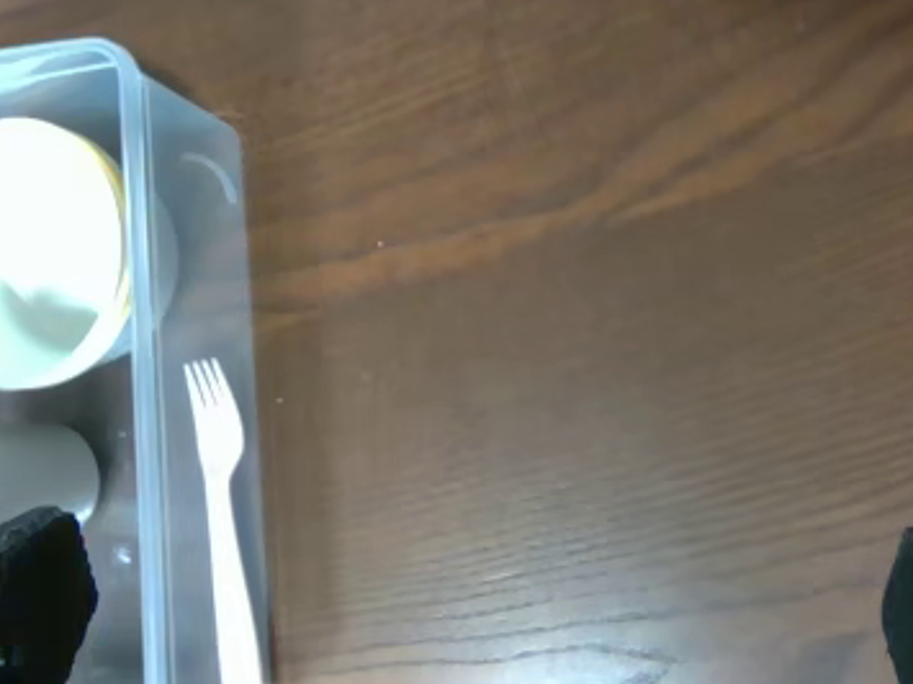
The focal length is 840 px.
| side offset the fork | Left by 114mm |
